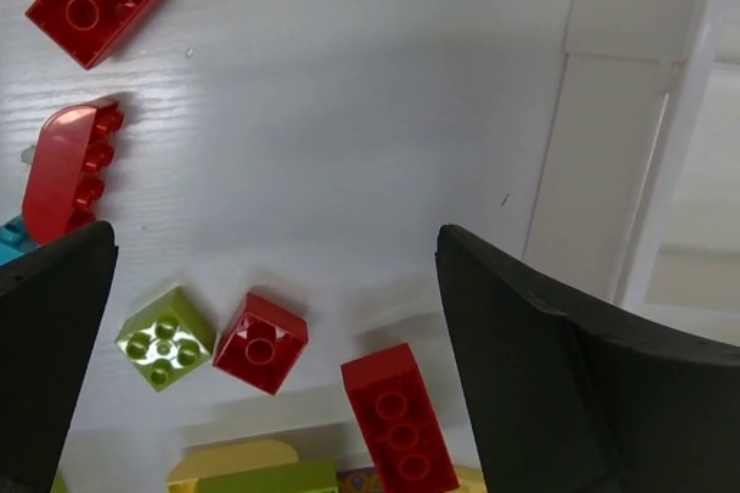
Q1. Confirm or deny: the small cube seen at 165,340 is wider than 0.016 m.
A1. Yes.

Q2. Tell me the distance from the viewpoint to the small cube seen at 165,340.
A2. 0.247 m.

